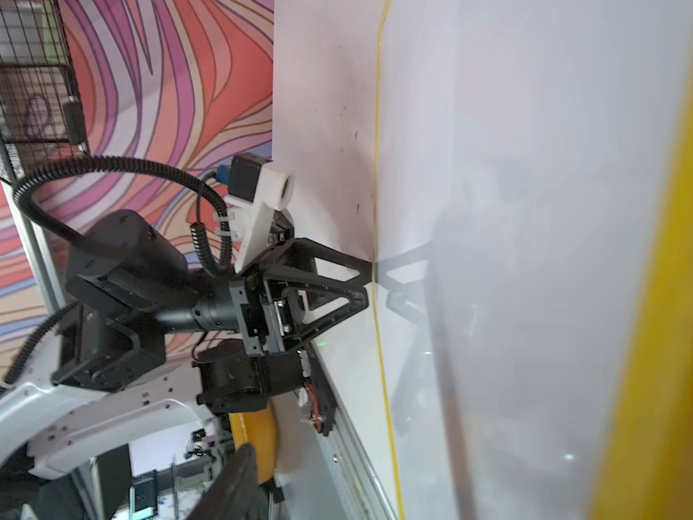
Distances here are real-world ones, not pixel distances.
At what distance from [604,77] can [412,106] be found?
5.24 inches

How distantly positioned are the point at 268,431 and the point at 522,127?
2.691ft

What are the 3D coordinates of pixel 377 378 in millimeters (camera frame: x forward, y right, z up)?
(372, 32, -110)

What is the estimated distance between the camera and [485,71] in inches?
7.76

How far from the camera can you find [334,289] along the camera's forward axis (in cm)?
29.6

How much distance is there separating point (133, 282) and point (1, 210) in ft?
1.55

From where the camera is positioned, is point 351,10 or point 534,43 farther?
point 351,10

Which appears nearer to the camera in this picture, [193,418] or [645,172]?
[645,172]

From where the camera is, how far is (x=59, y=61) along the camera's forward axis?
17.99 inches

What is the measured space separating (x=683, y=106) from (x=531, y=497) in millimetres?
195

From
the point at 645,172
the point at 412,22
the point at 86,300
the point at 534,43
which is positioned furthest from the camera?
the point at 86,300

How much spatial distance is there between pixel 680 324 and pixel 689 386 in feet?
0.07

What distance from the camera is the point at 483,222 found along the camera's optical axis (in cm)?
21.3

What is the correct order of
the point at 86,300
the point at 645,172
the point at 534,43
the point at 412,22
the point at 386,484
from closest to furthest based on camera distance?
the point at 645,172 → the point at 534,43 → the point at 412,22 → the point at 86,300 → the point at 386,484

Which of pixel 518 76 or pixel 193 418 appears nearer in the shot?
pixel 518 76

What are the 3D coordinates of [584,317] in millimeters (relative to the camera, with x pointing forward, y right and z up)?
(165, 109, -24)

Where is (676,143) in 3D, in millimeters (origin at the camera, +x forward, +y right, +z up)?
(126, 117, 38)

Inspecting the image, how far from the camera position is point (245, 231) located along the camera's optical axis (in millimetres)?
300

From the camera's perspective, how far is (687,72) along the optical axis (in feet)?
0.40

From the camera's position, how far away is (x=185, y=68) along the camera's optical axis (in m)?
0.58

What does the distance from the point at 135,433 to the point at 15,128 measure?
0.40m

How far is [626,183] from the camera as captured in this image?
0.14m

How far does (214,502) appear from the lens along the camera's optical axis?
75mm
